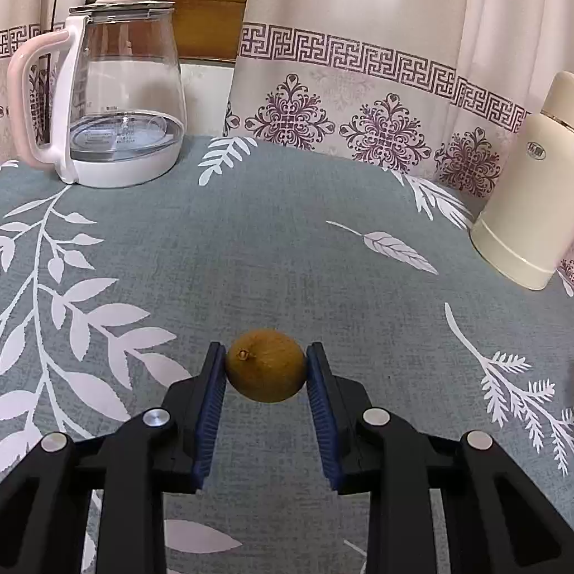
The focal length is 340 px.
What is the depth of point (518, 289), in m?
0.300
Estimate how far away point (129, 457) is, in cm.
6.3
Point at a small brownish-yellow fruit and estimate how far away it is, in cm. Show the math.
Pixel: (265, 364)
Opposite edges: (265, 329), (265, 402)
Apparent size = 402 − 329 = 73 px
True size ≈ 2.6 cm
Depth = focal length × true size ÷ apparent size = 340 × 2.6 ÷ 73 = 12.1 cm
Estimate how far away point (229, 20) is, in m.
0.415
